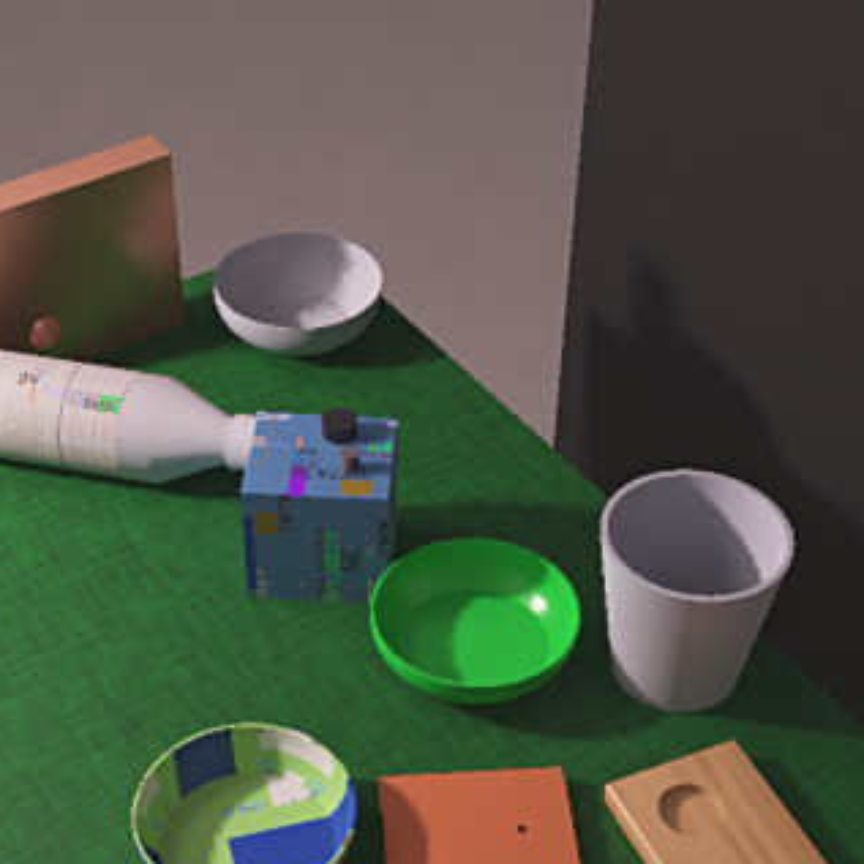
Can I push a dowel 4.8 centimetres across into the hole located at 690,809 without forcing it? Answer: No
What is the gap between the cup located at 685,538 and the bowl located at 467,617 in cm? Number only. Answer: 1.4
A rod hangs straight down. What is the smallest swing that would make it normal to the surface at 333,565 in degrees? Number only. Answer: 90
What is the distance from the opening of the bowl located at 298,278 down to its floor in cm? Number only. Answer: 3.2
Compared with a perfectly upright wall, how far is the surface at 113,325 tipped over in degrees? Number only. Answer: 0
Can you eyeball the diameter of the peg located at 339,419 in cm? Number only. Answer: 1.8
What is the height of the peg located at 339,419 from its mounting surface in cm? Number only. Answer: 0.9
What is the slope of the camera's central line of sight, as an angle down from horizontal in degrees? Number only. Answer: 40
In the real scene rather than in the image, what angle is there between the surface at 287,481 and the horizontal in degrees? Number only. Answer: 2
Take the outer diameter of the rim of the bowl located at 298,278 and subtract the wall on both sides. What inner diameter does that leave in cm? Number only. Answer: 9.7
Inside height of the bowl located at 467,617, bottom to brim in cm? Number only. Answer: 2.3
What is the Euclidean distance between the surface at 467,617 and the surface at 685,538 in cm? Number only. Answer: 11.5
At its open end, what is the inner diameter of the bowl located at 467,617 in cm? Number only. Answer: 9.8
